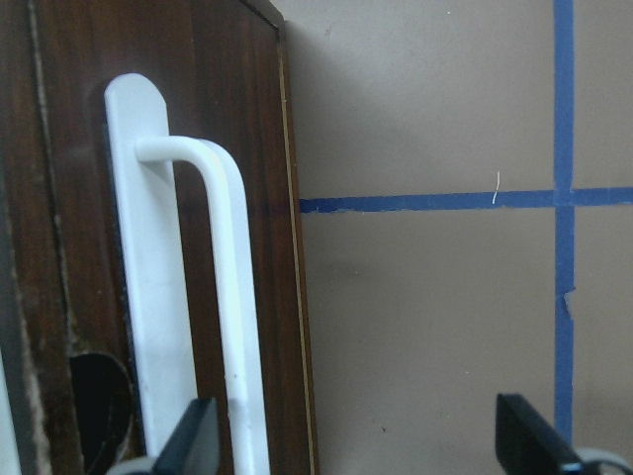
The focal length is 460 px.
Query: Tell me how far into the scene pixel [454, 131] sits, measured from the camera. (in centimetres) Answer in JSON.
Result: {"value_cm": 27.5}
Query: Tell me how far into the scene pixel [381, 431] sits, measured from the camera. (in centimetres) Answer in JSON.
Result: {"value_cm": 31.1}
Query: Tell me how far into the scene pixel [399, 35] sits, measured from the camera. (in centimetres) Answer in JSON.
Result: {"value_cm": 27.8}
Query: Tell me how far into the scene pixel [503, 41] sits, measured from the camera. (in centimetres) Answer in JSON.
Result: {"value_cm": 26.1}
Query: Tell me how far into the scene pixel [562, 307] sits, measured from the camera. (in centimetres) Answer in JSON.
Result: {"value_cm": 26.8}
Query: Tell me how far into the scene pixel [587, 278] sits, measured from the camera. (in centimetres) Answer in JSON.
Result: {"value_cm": 26.2}
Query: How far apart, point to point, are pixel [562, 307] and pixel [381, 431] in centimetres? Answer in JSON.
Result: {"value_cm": 14.3}
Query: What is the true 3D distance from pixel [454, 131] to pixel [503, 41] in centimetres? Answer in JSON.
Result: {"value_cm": 5.6}
